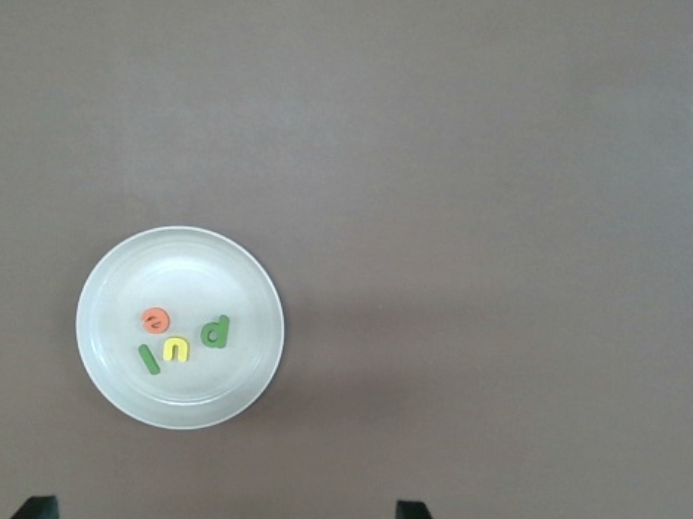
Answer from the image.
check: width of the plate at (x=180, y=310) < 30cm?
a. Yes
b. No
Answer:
a
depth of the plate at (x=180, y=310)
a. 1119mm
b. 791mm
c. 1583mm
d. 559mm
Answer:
d
